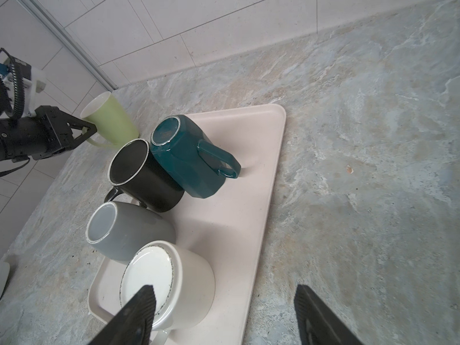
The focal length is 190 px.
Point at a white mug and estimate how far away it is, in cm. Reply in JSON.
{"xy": [165, 266], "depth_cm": 20.5}
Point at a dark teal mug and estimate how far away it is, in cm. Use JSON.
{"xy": [195, 162], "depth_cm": 27.0}
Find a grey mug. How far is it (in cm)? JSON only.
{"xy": [122, 225], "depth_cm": 24.5}
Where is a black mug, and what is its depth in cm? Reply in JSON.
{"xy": [138, 177], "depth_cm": 27.9}
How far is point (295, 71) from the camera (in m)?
0.390
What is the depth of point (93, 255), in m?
0.388
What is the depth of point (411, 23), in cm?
32.6
